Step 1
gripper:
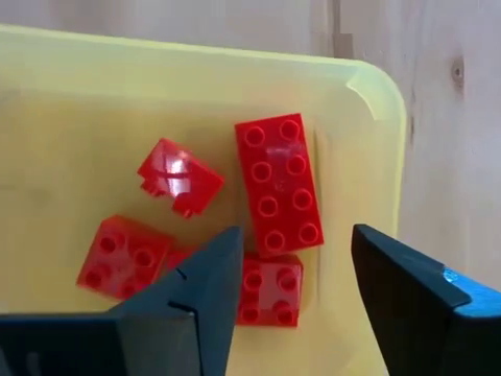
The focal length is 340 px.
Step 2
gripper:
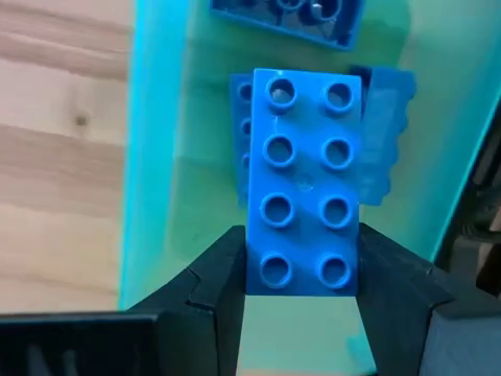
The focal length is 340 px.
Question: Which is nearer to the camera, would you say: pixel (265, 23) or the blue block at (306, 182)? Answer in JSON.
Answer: {"estimate": "blue block at (306, 182)"}

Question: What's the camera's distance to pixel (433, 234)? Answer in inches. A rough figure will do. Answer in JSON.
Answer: {"estimate_in": 8}

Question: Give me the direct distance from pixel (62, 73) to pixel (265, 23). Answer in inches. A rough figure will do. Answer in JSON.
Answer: {"estimate_in": 4}

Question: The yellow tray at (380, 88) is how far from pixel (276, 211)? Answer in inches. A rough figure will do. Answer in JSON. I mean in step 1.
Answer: {"estimate_in": 3}

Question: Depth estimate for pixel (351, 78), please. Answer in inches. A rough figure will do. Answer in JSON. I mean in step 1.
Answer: {"estimate_in": 5}

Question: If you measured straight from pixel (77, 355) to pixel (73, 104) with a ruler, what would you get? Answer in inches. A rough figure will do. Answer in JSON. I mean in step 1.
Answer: {"estimate_in": 6}

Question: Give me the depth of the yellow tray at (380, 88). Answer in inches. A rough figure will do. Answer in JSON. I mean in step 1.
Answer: {"estimate_in": 5}

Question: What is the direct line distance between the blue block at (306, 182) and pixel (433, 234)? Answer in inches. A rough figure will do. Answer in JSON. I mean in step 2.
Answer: {"estimate_in": 6}

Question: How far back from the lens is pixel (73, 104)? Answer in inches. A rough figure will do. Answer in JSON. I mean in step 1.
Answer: {"estimate_in": 7}

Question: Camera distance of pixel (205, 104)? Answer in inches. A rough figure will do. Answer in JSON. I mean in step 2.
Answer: {"estimate_in": 7}

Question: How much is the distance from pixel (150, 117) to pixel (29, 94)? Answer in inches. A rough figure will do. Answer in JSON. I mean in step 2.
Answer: {"estimate_in": 2}

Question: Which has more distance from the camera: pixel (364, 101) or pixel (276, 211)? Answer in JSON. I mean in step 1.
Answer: {"estimate": "pixel (276, 211)"}

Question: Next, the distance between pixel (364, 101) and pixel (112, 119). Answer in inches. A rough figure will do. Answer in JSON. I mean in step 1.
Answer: {"estimate_in": 5}

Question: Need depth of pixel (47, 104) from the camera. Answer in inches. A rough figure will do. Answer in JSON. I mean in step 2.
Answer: {"estimate_in": 7}

